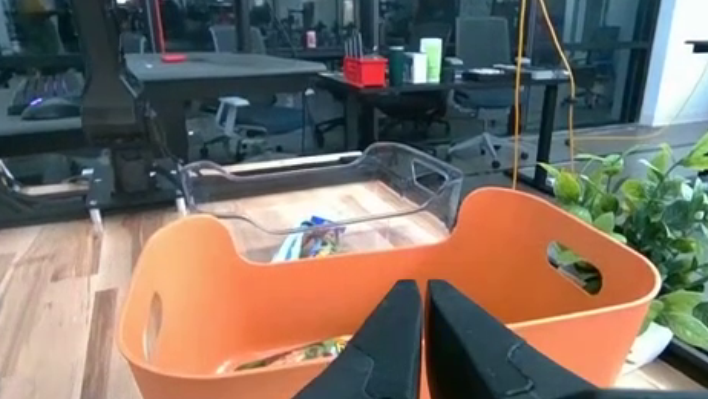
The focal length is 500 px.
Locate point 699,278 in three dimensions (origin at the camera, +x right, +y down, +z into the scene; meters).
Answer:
(0.233, 0.053, 0.322)

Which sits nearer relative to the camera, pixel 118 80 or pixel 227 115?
pixel 118 80

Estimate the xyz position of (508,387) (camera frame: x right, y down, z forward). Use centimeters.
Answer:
(1.9, 2.3, 5.9)

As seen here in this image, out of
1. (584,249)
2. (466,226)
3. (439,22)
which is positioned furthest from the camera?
(439,22)

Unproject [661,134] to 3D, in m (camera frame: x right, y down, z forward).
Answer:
(2.873, -0.609, 4.513)

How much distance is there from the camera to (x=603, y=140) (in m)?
4.266

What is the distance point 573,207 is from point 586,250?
0.192 feet

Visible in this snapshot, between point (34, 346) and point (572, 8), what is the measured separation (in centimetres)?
497.6

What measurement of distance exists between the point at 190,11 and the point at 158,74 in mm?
2423

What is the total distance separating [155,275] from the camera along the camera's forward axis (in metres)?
0.294

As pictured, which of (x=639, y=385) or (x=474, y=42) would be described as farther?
(x=474, y=42)

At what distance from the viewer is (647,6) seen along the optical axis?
455.2 centimetres

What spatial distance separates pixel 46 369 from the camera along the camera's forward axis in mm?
383

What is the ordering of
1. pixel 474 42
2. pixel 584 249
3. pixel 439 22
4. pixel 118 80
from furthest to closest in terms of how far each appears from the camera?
pixel 439 22
pixel 474 42
pixel 118 80
pixel 584 249

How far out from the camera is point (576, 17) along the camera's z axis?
4472mm

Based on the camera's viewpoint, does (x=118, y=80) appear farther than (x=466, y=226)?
Yes

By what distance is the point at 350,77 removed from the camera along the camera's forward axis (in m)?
2.796

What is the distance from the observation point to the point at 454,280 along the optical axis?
0.420 metres

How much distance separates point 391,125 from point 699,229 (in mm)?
3195

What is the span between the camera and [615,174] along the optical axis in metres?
0.384

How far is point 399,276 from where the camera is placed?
412mm

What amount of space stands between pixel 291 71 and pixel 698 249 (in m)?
1.032

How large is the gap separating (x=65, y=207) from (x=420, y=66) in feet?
7.496
